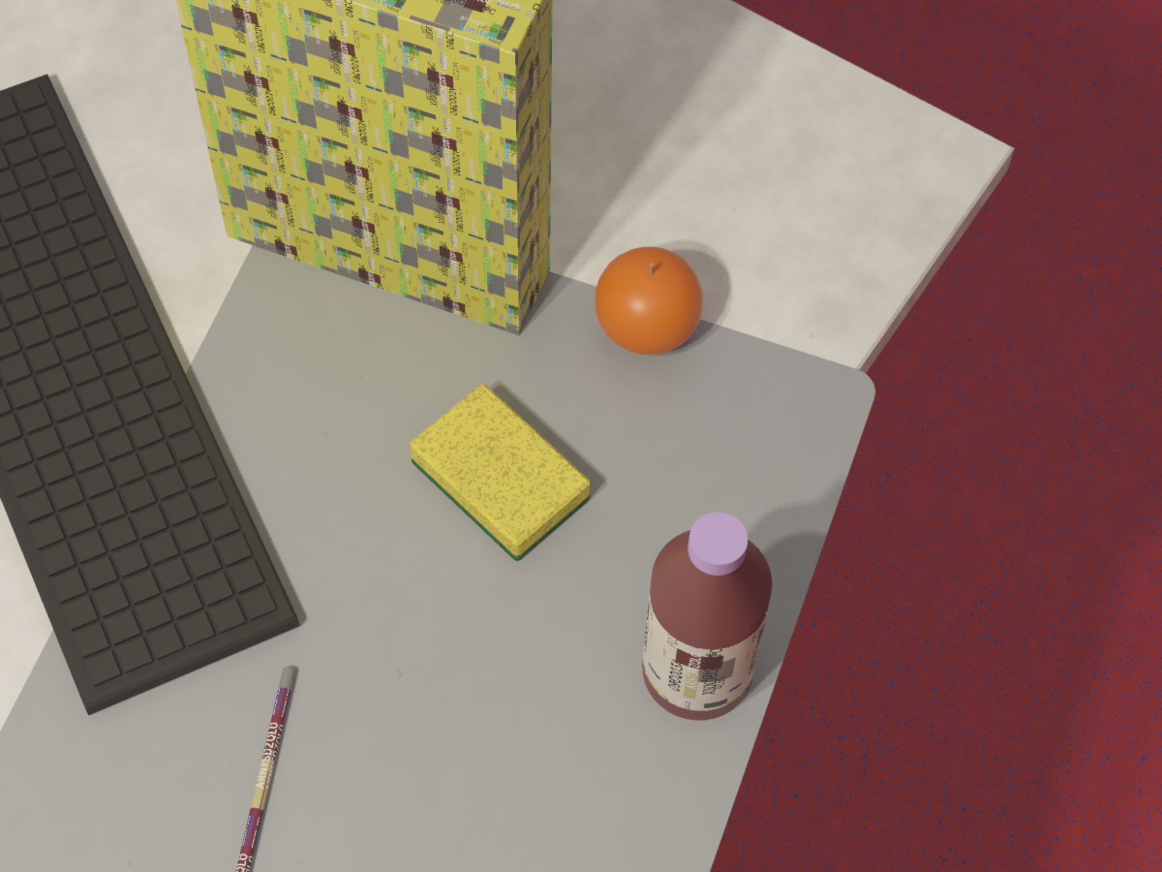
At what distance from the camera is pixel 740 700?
1301 millimetres

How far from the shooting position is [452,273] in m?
1.387

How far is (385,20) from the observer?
1.191 m

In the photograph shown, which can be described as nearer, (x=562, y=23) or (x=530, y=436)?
(x=530, y=436)

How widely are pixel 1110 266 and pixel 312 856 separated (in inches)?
58.00

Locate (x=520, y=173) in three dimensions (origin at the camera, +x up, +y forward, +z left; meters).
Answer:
(0.147, 1.276, 0.034)

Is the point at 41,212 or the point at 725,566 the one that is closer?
the point at 725,566

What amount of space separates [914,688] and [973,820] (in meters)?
0.143

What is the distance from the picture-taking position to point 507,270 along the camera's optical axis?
1.360 m

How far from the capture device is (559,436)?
1.389 m

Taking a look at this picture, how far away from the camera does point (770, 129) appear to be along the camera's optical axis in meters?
1.502

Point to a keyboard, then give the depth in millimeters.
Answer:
(110,438), 1363 millimeters

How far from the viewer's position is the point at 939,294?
8.043ft

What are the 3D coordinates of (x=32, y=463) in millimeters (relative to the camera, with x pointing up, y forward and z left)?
(-17, 1358, 328)

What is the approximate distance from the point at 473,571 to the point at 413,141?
0.256 m

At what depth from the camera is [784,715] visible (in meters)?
2.217

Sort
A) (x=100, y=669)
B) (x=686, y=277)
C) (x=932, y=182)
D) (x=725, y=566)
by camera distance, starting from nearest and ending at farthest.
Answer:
1. (x=725, y=566)
2. (x=100, y=669)
3. (x=686, y=277)
4. (x=932, y=182)

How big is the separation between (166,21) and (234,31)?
304 millimetres
